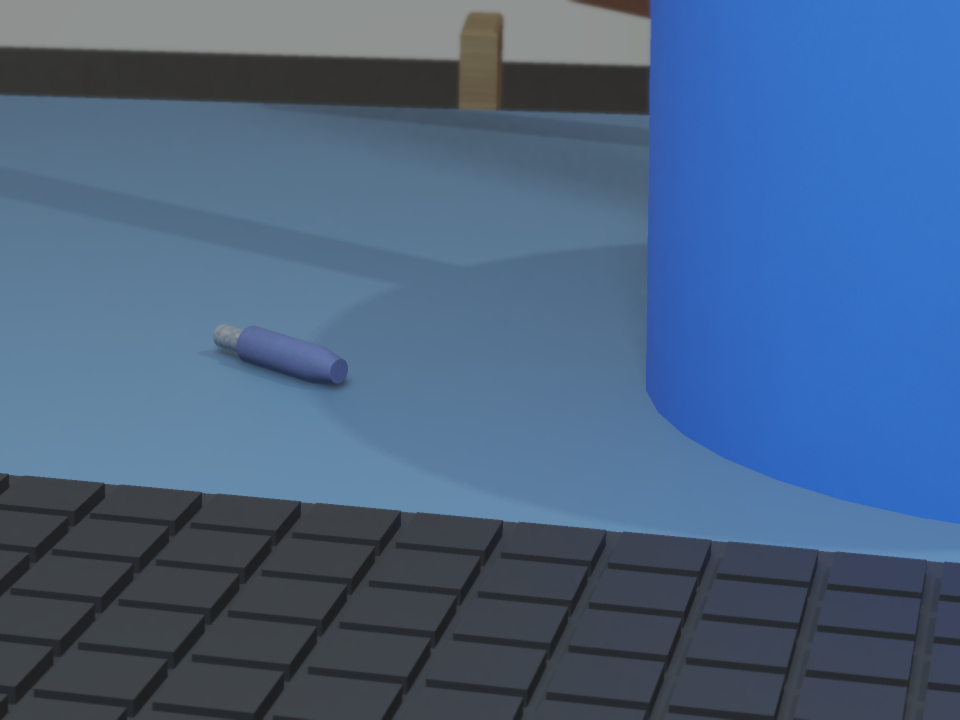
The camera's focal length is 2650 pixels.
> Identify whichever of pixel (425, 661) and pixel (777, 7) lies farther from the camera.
pixel (777, 7)
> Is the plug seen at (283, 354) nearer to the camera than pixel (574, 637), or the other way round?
pixel (574, 637)
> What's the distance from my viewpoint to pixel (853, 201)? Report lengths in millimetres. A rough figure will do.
525 millimeters
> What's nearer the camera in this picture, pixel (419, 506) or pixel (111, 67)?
pixel (419, 506)
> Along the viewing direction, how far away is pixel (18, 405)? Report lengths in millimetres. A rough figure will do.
594 millimeters
